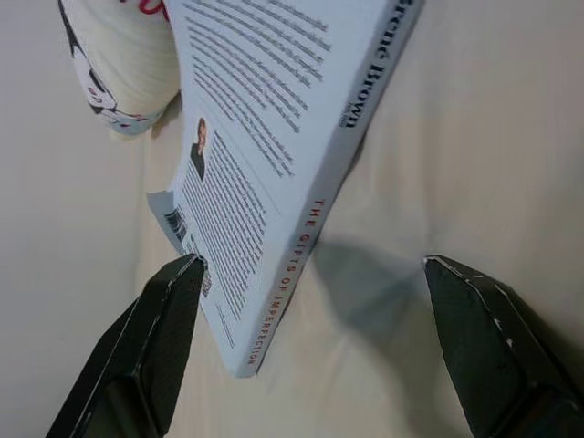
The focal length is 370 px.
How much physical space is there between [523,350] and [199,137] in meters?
0.19

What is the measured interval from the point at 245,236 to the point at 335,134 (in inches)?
2.85

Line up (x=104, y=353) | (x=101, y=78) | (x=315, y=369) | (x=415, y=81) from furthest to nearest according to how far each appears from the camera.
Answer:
1. (x=101, y=78)
2. (x=315, y=369)
3. (x=415, y=81)
4. (x=104, y=353)

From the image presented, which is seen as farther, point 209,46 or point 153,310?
point 209,46

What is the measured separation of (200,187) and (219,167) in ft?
0.12

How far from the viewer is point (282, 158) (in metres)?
0.13

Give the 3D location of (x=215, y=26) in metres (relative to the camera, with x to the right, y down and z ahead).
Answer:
(-0.035, -0.084, 0.163)

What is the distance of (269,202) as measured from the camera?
5.57 inches

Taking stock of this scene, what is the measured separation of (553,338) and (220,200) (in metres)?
0.15

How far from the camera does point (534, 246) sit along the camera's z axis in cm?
8.7

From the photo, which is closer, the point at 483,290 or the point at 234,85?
the point at 483,290

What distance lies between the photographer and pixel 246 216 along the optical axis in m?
0.16

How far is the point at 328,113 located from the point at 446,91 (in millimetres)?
32

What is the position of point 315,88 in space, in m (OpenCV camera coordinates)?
(0.006, -0.037, 0.109)

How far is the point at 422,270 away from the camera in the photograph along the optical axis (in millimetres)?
106

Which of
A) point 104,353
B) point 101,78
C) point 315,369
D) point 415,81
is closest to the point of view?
point 104,353

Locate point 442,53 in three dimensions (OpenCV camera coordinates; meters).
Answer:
(0.035, -0.039, 0.089)

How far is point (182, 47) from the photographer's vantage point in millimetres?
217

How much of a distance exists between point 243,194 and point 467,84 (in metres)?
0.10

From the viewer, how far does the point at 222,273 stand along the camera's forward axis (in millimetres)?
191

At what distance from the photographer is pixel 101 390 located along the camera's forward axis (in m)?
0.06

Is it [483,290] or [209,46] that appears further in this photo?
[209,46]

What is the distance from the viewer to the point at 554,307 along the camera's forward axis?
2.99 inches
